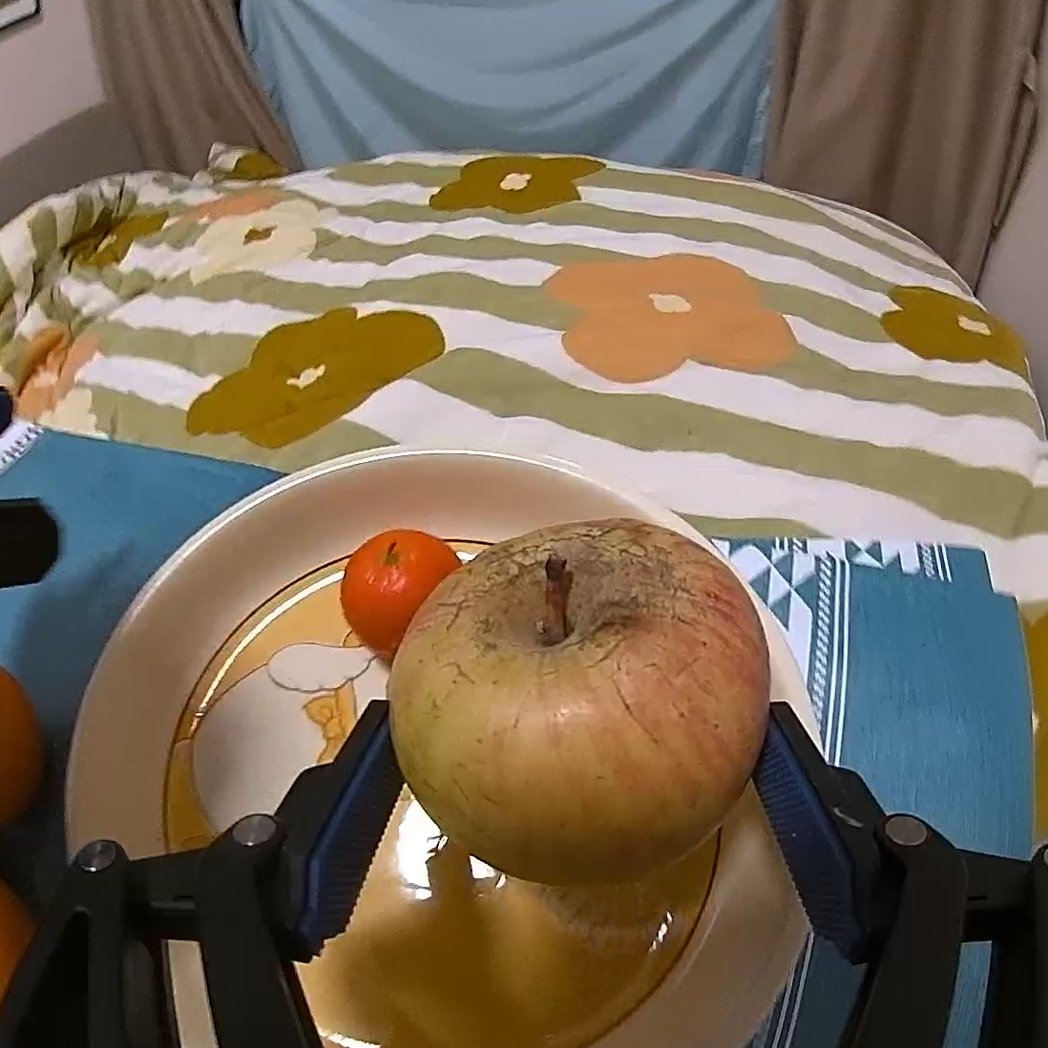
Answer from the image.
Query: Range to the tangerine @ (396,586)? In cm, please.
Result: The depth is 15.0 cm.
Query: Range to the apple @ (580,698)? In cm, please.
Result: The depth is 8.0 cm.
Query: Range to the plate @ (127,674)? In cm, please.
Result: The depth is 13.5 cm.
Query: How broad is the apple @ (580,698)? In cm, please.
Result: That'd be about 6.3 cm.
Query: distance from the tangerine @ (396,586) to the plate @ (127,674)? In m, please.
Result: 0.092 m
